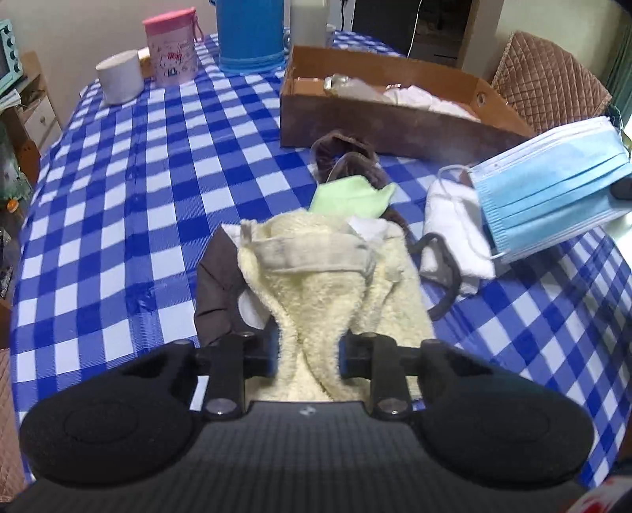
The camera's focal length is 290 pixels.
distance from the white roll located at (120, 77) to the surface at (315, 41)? 35.5cm
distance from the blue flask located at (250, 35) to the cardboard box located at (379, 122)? 32.5cm
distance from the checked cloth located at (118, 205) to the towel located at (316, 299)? 24.9cm
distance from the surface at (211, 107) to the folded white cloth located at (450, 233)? 35.6cm
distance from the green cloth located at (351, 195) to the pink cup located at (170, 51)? 42.8cm
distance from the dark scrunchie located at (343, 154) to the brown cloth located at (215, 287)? 16.3cm
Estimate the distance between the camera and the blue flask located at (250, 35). 41.1cm
